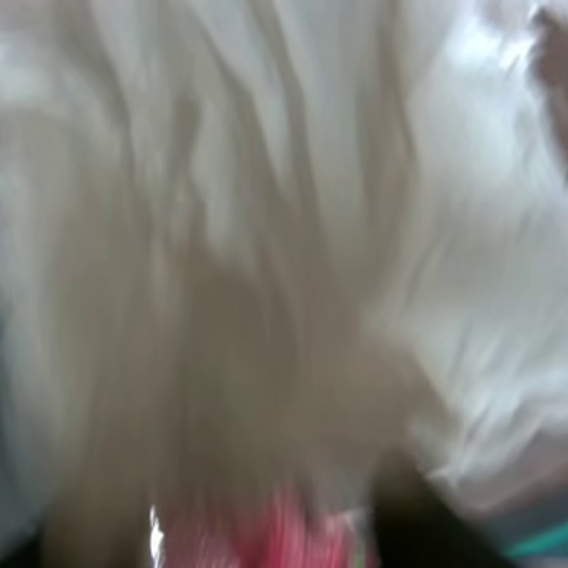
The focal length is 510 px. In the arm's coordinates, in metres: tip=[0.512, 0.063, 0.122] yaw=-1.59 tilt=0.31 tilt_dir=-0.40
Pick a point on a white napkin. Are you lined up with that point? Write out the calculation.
White napkin: at (278, 237)
Where the gripper would land: (227, 322)
Error right in the image: about 0.020 m
Error up in the image: about 0.034 m
Image right, in the arm's axes = (cos(yaw), sin(yaw)) = (cos(-1.59), sin(-1.59)) = (-0.019, -1.000)
Image up, in the arm's axes = (-sin(yaw), cos(yaw)) = (1.000, -0.019)
Move = error right * image right + error up * image up = 0.020 * (-0.019, -1.000) + 0.034 * (1.000, -0.019) = (0.034, -0.021) m
Goal = tip + move = (0.512, 0.063) + (0.034, -0.021) = (0.546, 0.042) m
Distance to move = sqrt(0.034^2 + (-0.021)^2) = 0.040 m
Lined up (within 0.02 m)? 0.040 >= 0.02, so no
